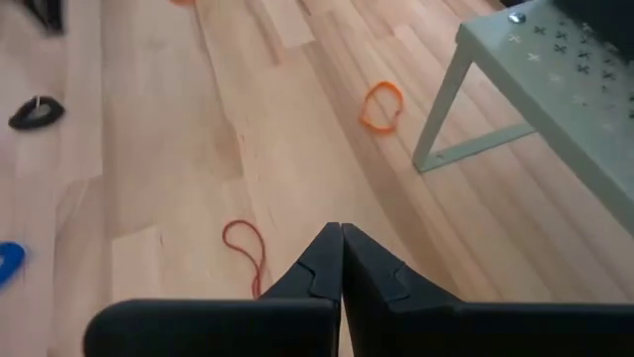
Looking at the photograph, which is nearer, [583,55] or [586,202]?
[583,55]

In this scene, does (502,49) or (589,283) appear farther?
(589,283)

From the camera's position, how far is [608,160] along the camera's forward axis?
13.3 centimetres

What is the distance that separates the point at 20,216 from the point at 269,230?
25.3cm

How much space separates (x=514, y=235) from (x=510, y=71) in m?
0.168

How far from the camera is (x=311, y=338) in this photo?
35mm

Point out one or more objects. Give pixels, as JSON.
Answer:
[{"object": "orange band", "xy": [381, 107]}, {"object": "red rubber band", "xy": [248, 252]}]

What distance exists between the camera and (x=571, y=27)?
0.567 feet

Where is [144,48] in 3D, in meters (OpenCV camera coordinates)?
(-0.229, -0.178, 0.428)

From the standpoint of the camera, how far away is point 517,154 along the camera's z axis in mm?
311

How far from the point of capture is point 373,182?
1.004ft

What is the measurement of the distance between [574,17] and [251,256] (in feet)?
0.894

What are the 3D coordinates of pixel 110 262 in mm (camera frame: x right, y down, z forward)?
(-183, 73, 285)

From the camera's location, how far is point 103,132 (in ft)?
1.181

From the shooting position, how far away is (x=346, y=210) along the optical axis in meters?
0.294

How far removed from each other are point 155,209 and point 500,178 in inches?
13.00

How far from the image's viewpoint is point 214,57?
1.342 ft

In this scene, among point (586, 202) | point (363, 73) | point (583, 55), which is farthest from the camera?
point (363, 73)
